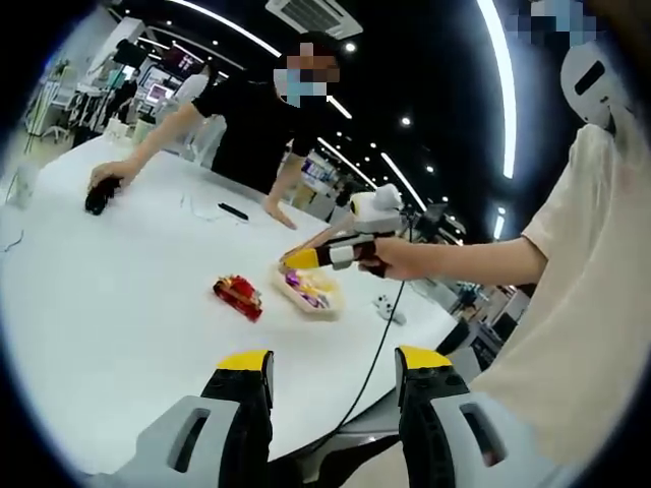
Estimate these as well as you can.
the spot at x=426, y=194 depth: 187.9in
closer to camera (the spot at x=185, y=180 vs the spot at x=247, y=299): the spot at x=247, y=299
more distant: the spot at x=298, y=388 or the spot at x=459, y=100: the spot at x=459, y=100
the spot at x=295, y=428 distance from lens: 7.9in
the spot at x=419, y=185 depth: 187.0in
